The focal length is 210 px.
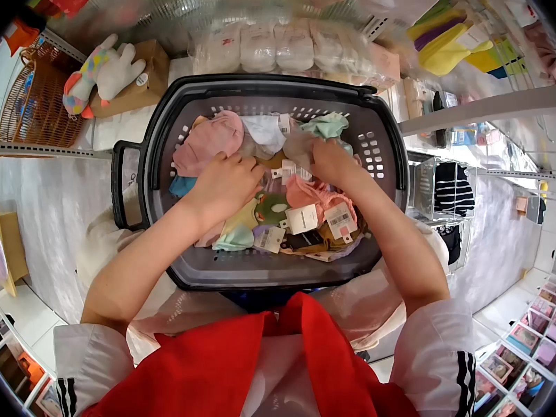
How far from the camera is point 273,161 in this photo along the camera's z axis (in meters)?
0.439

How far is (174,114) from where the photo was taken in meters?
0.306

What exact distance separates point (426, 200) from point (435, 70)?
0.556 meters

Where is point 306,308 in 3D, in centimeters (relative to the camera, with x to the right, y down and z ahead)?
(3.3, 11.7, 23.0)

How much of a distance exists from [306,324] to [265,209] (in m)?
0.282

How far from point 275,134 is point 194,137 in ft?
0.532

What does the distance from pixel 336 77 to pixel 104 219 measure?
1.814 feet

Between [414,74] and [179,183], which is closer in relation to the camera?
[179,183]

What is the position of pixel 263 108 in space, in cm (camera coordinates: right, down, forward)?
(-2.9, -19.7, 38.8)

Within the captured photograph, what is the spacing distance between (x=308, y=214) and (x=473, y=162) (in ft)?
2.794

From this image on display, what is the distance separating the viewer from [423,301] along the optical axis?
0.213 meters

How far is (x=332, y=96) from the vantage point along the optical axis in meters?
0.330

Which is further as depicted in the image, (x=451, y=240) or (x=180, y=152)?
(x=451, y=240)

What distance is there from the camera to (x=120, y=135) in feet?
1.632

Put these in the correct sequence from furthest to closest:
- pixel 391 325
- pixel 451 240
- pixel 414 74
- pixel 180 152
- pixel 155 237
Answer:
pixel 451 240 → pixel 414 74 → pixel 180 152 → pixel 391 325 → pixel 155 237

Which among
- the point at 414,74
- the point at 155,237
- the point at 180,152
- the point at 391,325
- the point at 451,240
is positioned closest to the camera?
the point at 155,237

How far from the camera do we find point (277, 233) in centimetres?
44.9

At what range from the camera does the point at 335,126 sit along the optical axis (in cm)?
40.6

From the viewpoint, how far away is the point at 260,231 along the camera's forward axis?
1.518 ft

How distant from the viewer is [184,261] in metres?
0.366

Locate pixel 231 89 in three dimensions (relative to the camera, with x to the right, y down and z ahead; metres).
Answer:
(-0.078, -0.198, 0.310)

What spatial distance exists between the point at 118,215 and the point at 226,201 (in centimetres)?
23.4

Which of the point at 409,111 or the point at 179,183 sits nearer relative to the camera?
the point at 179,183
